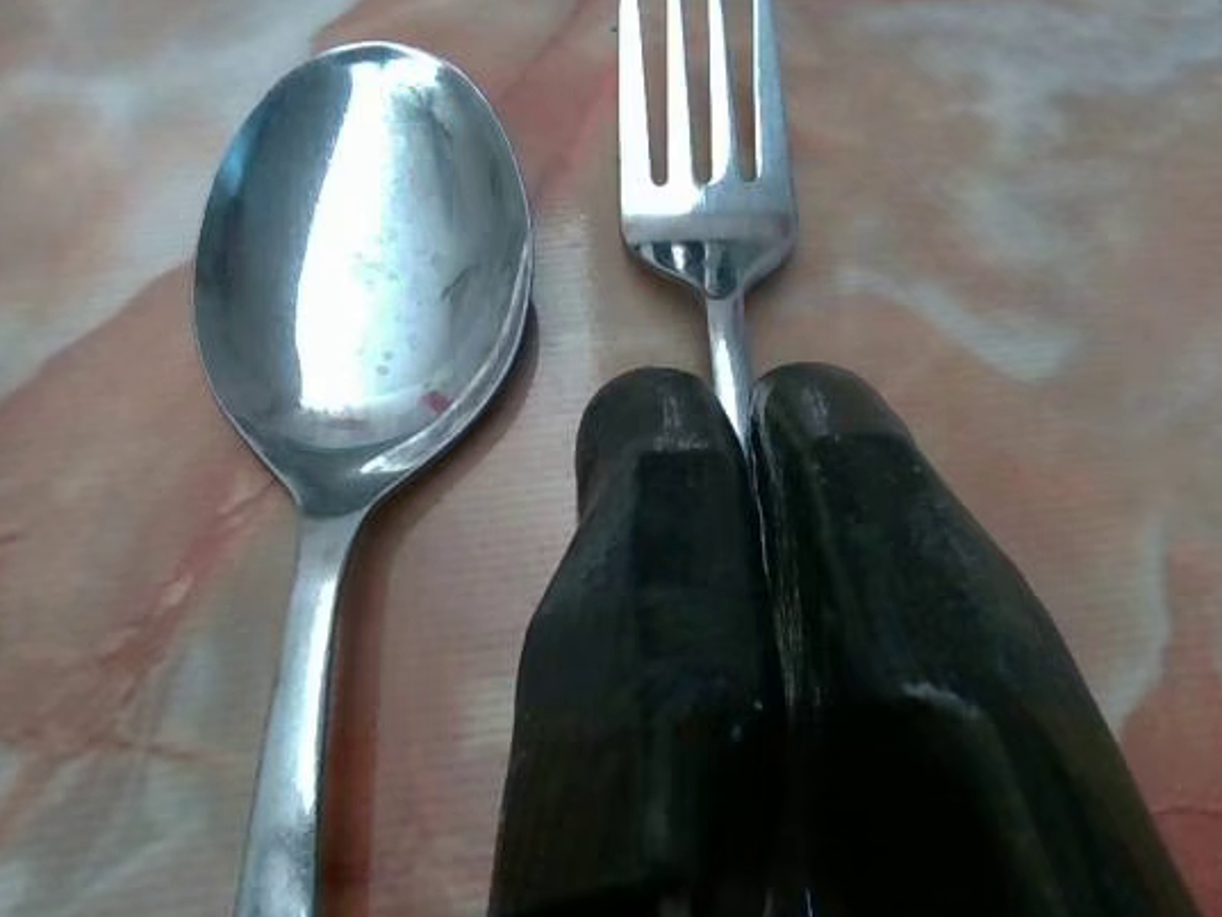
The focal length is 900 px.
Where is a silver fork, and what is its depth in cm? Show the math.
Location: (717, 233)
Opposite edges: (622, 195), (793, 186)
Size in the image = sqrt((793 - 622)^2 + (195 - 186)^2) = 171 px
Physical size ≈ 2.4 cm
Depth = focal length * physical size / size in the image = 900 * 2.4 / 171 = 12.6 cm
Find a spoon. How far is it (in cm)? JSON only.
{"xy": [362, 265], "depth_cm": 10.5}
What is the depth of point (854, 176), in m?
0.131
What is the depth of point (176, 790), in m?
0.087
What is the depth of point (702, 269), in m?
0.118
